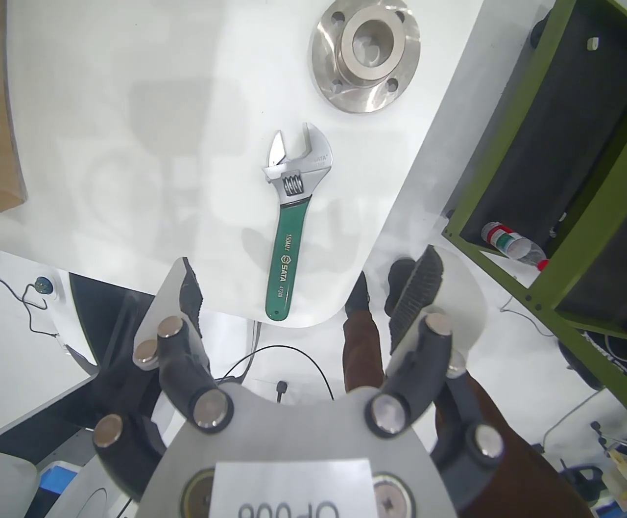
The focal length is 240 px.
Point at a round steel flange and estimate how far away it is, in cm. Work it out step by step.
Pixel: (366, 52)
Opposite edges: (312, 56), (419, 56)
Span in the image = 419 - 312 = 107 px
Real span ≈ 5.5 cm
Depth = focal length × real span / span in the image = 240 × 5.5 / 107 = 12.3 cm
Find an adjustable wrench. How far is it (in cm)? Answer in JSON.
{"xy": [291, 229], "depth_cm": 16.3}
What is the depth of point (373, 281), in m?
0.895
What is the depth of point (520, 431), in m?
1.445
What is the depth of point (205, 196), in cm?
16.4
